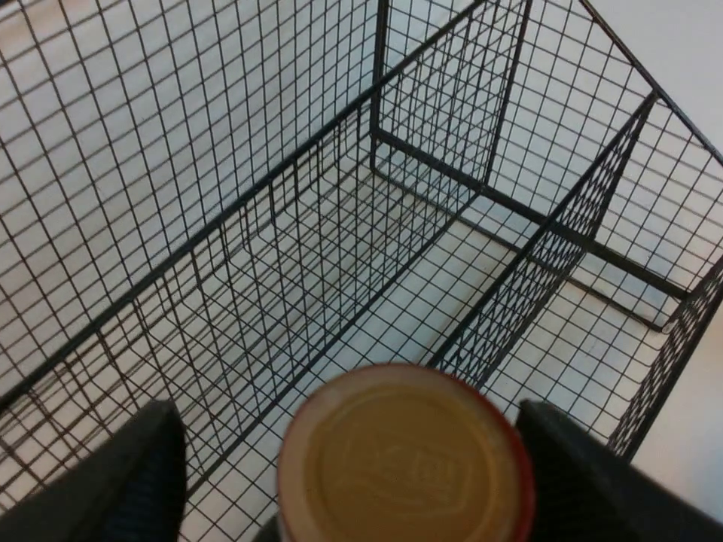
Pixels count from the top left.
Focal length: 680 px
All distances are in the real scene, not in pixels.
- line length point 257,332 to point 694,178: 379 millimetres
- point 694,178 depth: 566 millimetres
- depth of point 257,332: 431 millimetres
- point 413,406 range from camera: 91 millimetres
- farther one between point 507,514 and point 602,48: point 602,48
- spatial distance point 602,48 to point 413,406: 671 millimetres
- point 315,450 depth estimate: 88 millimetres
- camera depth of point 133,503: 89 millimetres
